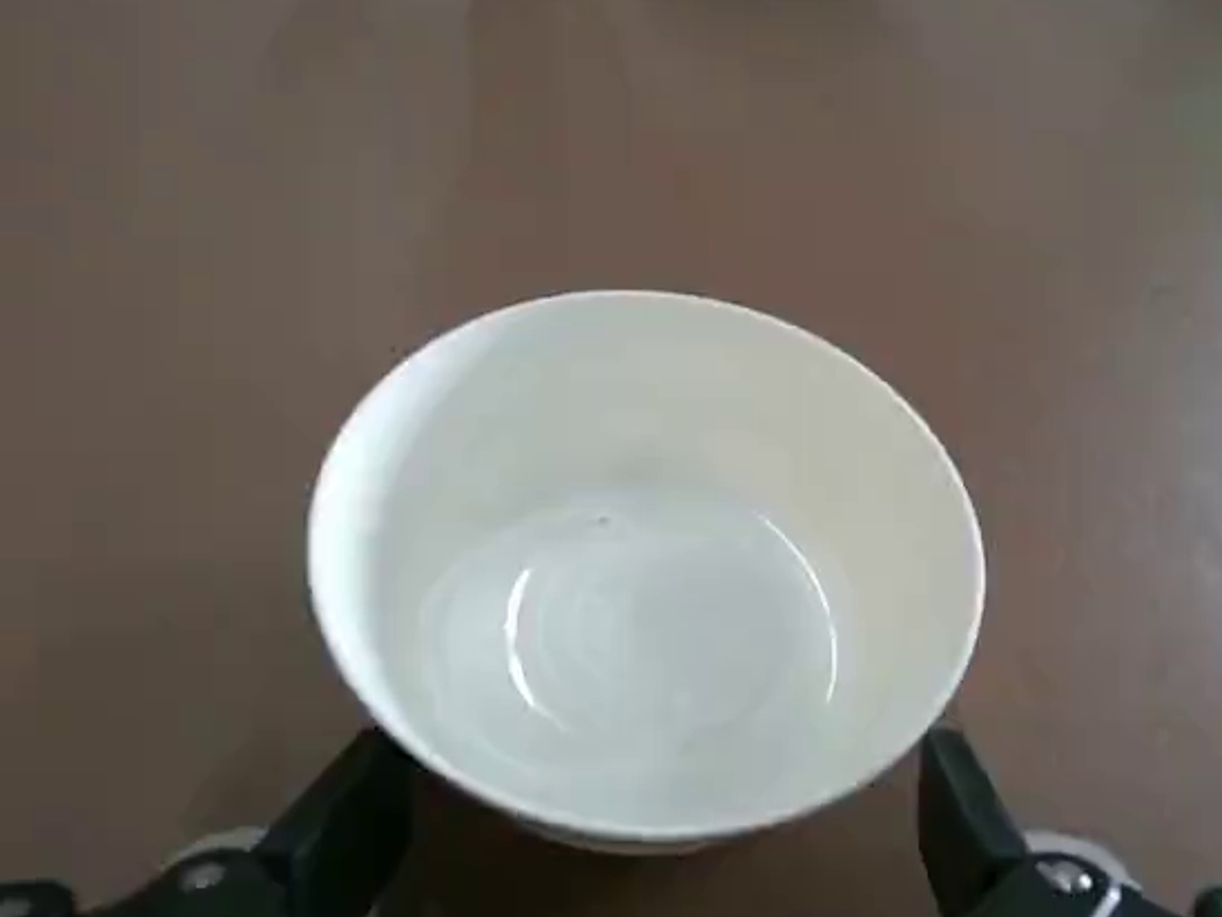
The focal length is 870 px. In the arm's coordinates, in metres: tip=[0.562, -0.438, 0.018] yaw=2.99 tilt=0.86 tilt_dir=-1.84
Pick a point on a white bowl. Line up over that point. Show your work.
White bowl: at (647, 563)
Going straight down, the gripper lands at: (665, 774)
Error right in the image ≈ -0.006 m
Error up in the image ≈ 0.049 m
Image right, in the arm's axes = (cos(yaw), sin(yaw)) = (cos(2.99), sin(2.99)) = (-0.989, 0.151)
Image up, in the arm's axes = (-sin(yaw), cos(yaw)) = (-0.151, -0.989)
Move = error right × image right + error up × image up = -0.006 × (-0.989, 0.151) + 0.049 × (-0.151, -0.989) = (-0.001, -0.049) m
New position = tip + move = (0.562, -0.438) + (-0.001, -0.049) = (0.561, -0.487) m
Distance to move = √((-0.001)² + (-0.049)²) = 0.049 m
Lined up to begin with (within 0.02 m)? 0.049 ≥ 0.02, so no
